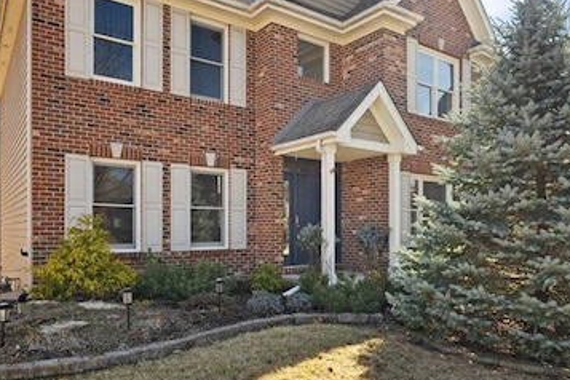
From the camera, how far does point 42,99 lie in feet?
26.8

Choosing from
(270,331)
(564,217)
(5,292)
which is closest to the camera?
(564,217)

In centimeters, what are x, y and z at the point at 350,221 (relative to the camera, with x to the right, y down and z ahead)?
(163, 77, 1163)

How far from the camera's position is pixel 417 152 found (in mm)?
11199

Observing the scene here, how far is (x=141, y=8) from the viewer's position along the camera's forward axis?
933 centimetres

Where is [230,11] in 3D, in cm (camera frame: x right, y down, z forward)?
(-117, -387, 1033)

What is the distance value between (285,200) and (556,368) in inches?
273

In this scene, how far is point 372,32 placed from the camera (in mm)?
11296

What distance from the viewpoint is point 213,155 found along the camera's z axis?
10072 mm

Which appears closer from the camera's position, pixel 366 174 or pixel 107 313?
pixel 107 313

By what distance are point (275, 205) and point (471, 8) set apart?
8.47 metres

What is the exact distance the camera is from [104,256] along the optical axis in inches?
313

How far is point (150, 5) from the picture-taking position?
370 inches

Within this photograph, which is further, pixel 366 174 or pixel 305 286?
pixel 366 174

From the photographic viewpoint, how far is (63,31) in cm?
848

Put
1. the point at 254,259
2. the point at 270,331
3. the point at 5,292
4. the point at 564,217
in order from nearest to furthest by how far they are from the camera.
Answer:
the point at 564,217
the point at 270,331
the point at 5,292
the point at 254,259

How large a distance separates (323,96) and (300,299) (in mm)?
5863

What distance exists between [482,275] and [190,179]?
20.2 feet

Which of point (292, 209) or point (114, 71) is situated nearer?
point (114, 71)

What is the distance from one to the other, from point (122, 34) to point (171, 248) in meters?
4.25

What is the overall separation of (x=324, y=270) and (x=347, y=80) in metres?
5.17

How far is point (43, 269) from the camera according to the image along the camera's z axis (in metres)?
7.86

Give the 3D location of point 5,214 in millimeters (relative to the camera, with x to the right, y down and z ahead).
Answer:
(-7879, 702, 13575)
